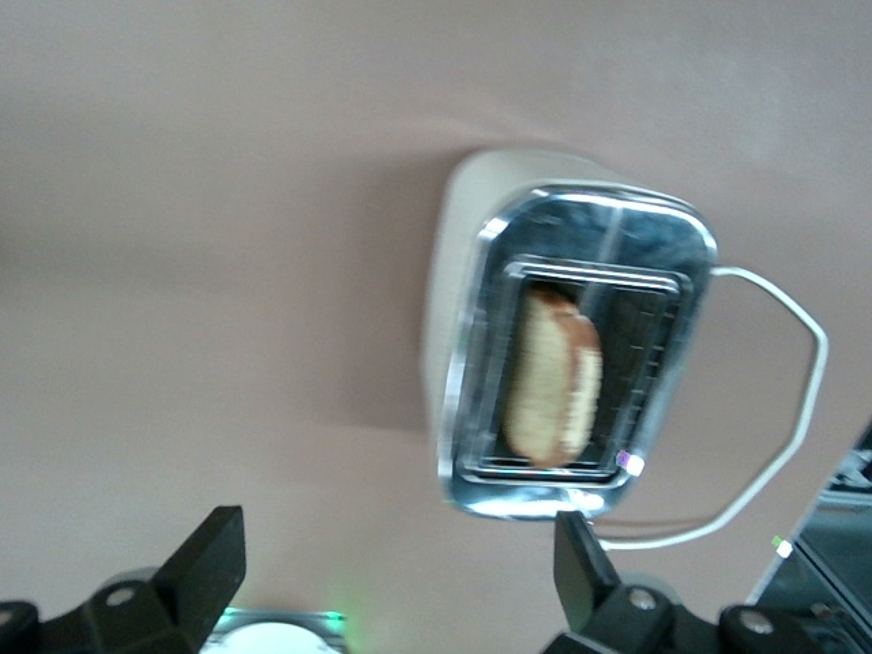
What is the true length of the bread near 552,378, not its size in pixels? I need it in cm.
about 11.0 centimetres
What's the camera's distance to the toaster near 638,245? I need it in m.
about 0.305 metres
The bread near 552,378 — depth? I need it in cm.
about 31.4 centimetres
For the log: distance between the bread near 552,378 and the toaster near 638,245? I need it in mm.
about 92 millimetres
